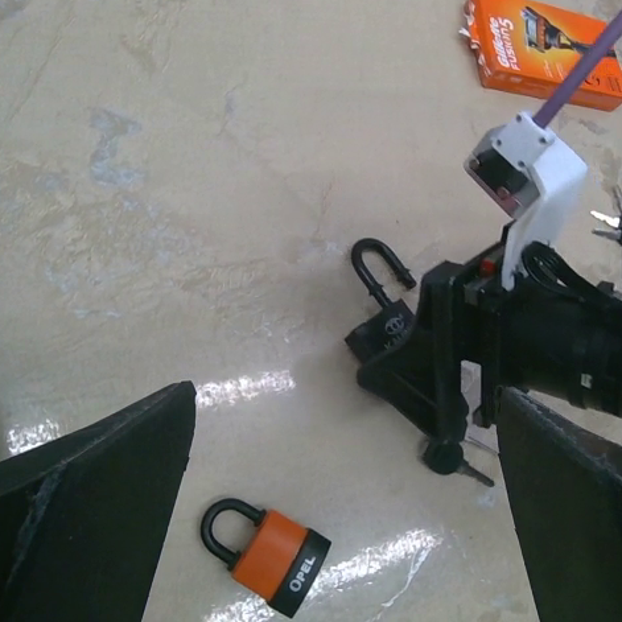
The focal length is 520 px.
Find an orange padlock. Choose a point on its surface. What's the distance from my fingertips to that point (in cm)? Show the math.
Where the fingertips would meet: at (343, 397), depth: about 14.8 cm
Orange padlock: at (279, 564), depth: about 28.5 cm
Forward = object depth - fingertip depth = 28.5 - 14.8 = 13.7 cm
Right of the fingertips: about -4.3 cm
Down from the fingertips: about 11.7 cm
Total distance = sqrt(forward^2 + right^2 + down^2) = sqrt(13.7^2 + (-4.3)^2 + 11.7^2) = 18.5 cm
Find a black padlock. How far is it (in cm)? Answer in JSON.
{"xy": [377, 334], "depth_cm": 35.0}
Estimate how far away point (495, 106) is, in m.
0.49
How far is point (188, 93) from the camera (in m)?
0.37
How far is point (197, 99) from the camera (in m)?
0.37
